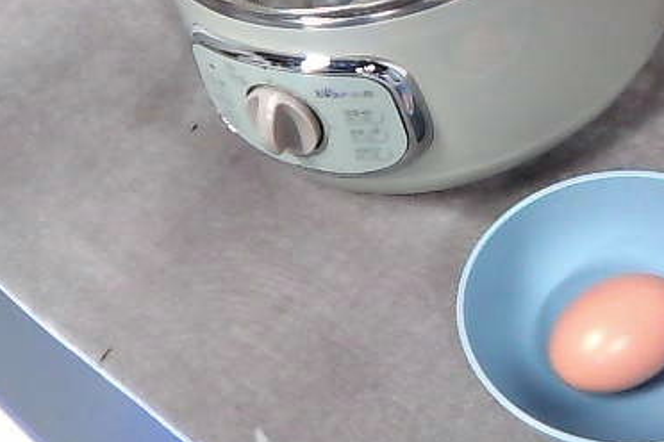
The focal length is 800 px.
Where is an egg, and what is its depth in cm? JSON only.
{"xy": [620, 334], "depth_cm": 32.2}
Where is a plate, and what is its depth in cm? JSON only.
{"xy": [518, 376], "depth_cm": 34.1}
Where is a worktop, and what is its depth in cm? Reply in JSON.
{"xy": [38, 180], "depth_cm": 53.3}
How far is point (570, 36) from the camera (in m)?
0.331
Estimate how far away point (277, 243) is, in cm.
44.6
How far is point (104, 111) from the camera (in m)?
0.542
